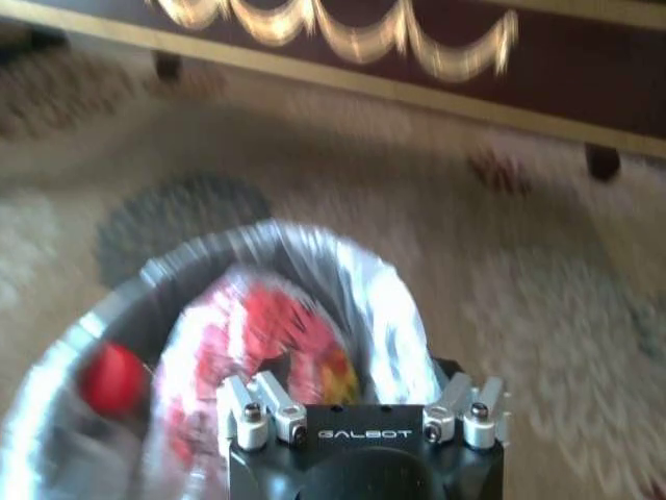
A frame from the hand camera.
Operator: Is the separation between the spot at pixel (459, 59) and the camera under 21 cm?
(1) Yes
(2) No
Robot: (2) No
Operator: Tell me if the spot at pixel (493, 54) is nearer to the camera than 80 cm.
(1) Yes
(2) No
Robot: (1) Yes
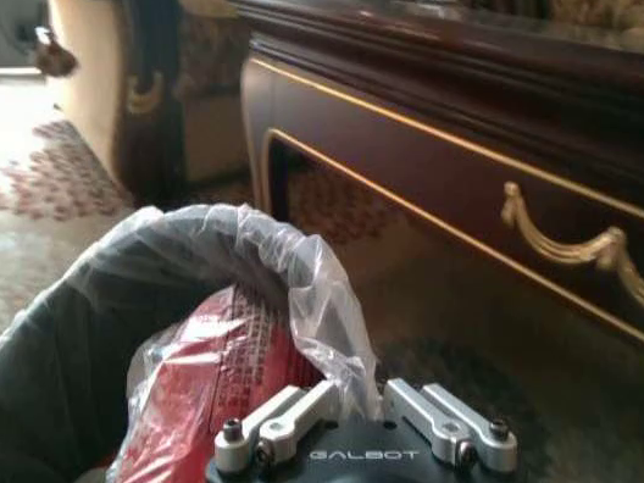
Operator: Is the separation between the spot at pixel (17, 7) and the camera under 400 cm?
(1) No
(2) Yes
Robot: (2) Yes
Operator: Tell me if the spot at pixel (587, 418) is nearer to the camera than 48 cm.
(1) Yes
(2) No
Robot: (2) No
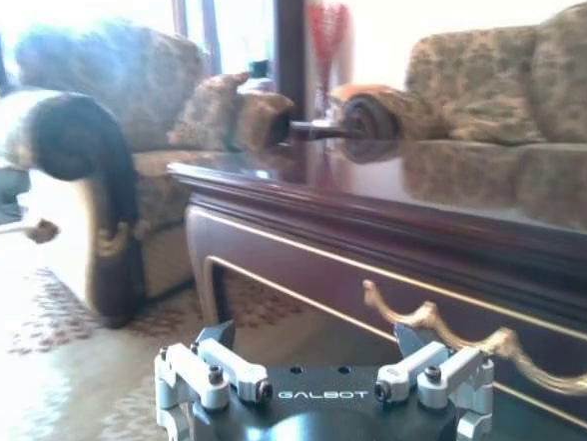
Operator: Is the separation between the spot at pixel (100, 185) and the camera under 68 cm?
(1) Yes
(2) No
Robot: (2) No
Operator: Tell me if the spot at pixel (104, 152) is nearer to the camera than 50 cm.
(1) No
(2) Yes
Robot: (1) No
